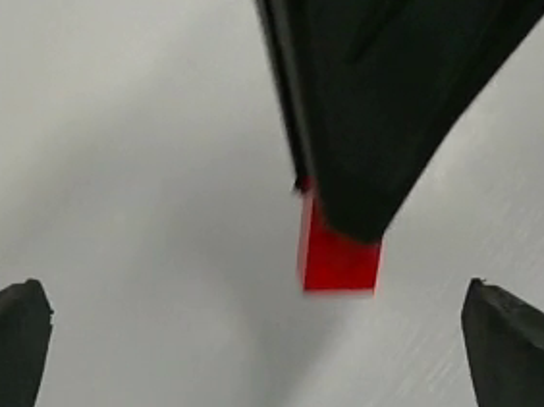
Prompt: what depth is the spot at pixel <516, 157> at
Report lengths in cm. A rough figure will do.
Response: 42 centimeters

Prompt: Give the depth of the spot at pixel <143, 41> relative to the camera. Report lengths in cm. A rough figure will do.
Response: 43 centimeters

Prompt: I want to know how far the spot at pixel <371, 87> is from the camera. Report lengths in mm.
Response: 139 millimeters

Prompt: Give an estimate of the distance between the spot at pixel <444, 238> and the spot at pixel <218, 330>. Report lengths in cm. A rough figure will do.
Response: 13 centimeters

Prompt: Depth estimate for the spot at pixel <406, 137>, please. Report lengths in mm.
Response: 144 millimeters

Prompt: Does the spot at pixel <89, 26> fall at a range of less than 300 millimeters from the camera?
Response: no

